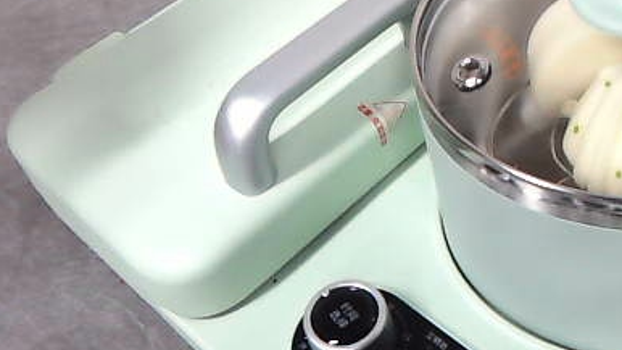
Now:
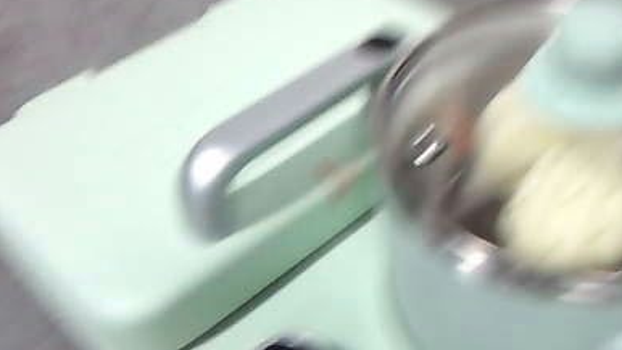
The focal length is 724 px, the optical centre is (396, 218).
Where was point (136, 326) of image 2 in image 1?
[192, 284]
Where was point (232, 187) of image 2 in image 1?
[273, 136]
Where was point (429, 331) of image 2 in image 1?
[487, 272]
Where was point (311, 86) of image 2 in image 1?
[348, 21]
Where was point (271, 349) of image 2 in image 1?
[329, 298]
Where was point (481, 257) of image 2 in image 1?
[544, 186]
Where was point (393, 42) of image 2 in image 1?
out of view
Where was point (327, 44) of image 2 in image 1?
out of view
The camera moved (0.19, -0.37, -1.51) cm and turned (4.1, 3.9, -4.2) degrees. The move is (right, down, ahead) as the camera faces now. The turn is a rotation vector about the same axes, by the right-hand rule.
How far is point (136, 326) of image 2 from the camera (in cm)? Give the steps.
Same point in image 1: (192, 284)
Lens distortion: small
Without the rotation = (192, 284) rotated by (-4.1, -3.9, 4.2) degrees = (129, 321)
Parallax in x = 129 − 136 = -7 px, too small to triangulate
Estimated depth ≈ 29.7 cm
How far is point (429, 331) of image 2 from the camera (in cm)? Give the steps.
Same point in image 1: (487, 272)
Lens distortion: small
Without the rotation = (487, 272) rotated by (-4.1, -3.9, 4.2) degrees = (432, 329)
Parallax in x = 432 − 429 = 3 px, too small to triangulate
Estimated depth ≈ 28.7 cm
